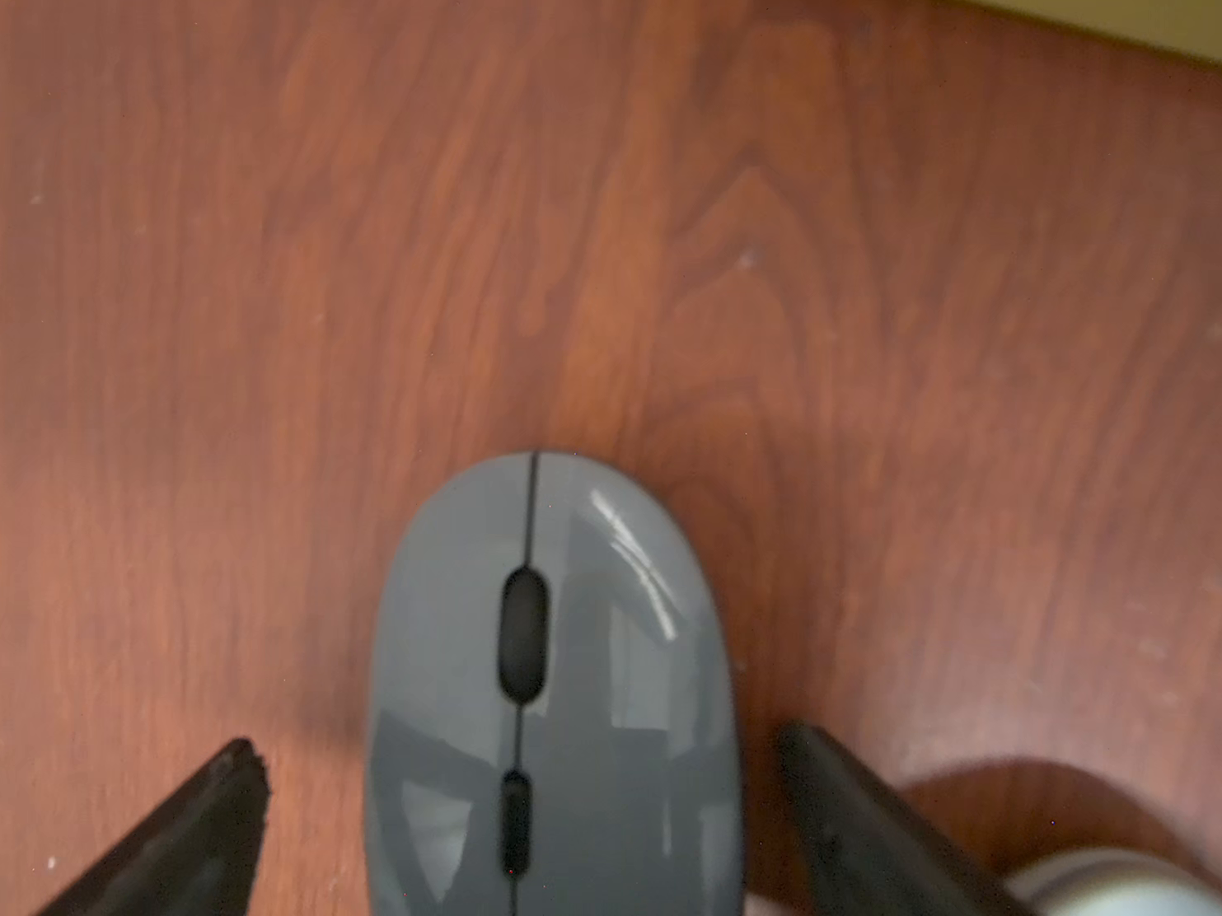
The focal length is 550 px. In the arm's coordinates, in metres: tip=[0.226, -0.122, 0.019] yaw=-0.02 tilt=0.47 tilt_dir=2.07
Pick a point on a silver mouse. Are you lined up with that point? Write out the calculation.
Silver mouse: pixel (616, 681)
Going straight down, the gripper lands at: (530, 749)
Offset right in the picture: about 0.016 m
Offset up in the picture: about 0.015 m
Picture right, in the arm's axes = (cos(yaw), sin(yaw)) = (cos(-0.02), sin(-0.02)) = (1.000, -0.020)
Picture up, in the arm's axes = (-sin(yaw), cos(yaw)) = (0.020, 1.000)
Move = offset right * picture right + offset up * picture up = 0.016 * (1.000, -0.020) + 0.015 * (0.020, 1.000) = (0.016, 0.015) m
Goal = tip + move = (0.226, -0.122) + (0.016, 0.015) = (0.242, -0.107) m
Distance to move = sqrt(0.016^2 + 0.015^2) = 0.022 m
Lined up (within 0.02 m)? 0.022 >= 0.02, so no
